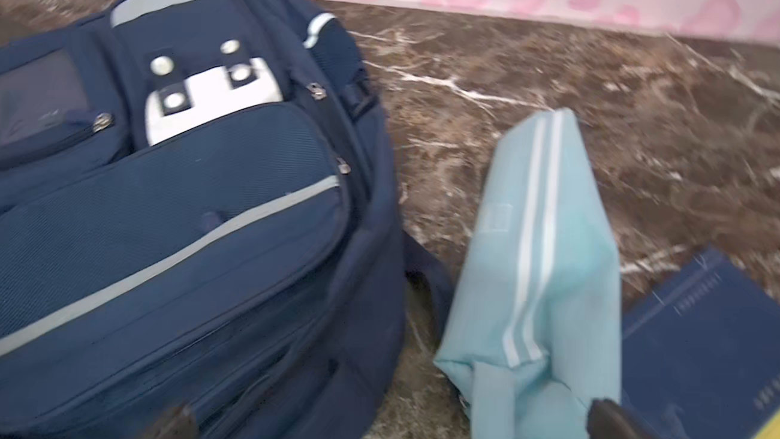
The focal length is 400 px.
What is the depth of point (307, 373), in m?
0.213
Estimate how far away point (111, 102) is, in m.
0.351
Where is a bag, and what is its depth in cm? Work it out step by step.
Position in the image: (530, 345)
Opposite edges: (449, 315), (619, 315)
Apparent size = 619 - 449 = 170 px
True size: about 9.9 cm
Distance from the camera = focal length * true size / apparent size = 400 * 9.9 / 170 = 23.3 cm
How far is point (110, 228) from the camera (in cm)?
27.6
